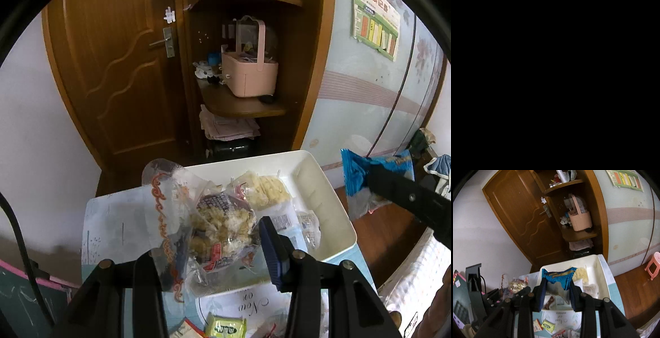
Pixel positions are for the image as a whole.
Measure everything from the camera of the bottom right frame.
In terms of distance to the camera, between the blue foil snack packet located at 560,277 and the small green packet located at 548,325 the larger belongs to the small green packet.
Looking through the camera, the point at 563,214 is about 0.930 meters away.
In camera coordinates, the point at 543,261 has a depth of 1.593 meters.
The estimated distance from the blue foil snack packet located at 560,277 to the point at 577,319 is 0.281 meters.
The z-distance from the camera to the point at 603,284 is 0.280 meters.
The scene depth at the point at 577,319 is 0.251 meters.
